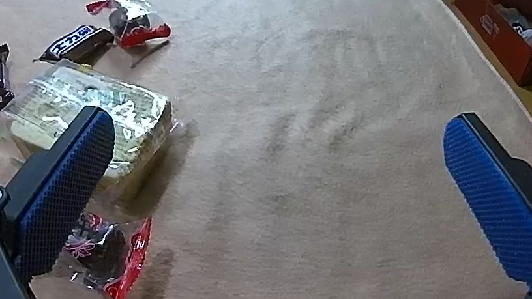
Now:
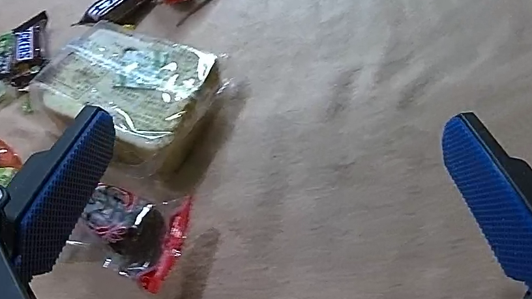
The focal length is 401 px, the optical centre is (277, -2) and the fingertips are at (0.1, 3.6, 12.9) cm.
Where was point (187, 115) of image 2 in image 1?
[144, 149]
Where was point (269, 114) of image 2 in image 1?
[215, 152]
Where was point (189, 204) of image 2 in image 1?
[148, 226]
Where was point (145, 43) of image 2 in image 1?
[105, 83]
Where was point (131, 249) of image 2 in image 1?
[97, 265]
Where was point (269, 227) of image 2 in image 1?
[219, 248]
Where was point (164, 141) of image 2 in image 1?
[125, 170]
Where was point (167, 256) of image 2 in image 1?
[130, 271]
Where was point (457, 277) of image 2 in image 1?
[385, 292]
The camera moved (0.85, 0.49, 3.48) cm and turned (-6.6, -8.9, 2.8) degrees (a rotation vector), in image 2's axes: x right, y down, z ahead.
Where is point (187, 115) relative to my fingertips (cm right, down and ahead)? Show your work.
Same point in image 1: (144, 149)
Lens distortion: too large to triangulate
Estimated depth ≈ 21.1 cm
Right of the camera ≈ -5.0 cm
Down from the camera ≈ 6.5 cm
Offset = (right, down, depth) − fingertips = (-5.0, 6.5, 21.1) − (0.1, 3.6, 12.9) = (-5.1, 2.9, 8.2) cm
Is that point where the fingertips would close? no
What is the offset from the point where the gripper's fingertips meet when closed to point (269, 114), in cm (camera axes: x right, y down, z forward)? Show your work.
Same point in image 1: (215, 152)
Lens distortion: too large to triangulate
Estimated depth ≈ 23.7 cm
Right of the camera ≈ -0.5 cm
Down from the camera ≈ 7.1 cm
Offset = (right, down, depth) − fingertips = (-0.5, 7.1, 23.7) − (0.1, 3.6, 12.9) = (-0.6, 3.5, 10.8) cm
Is that point where the fingertips would close? no
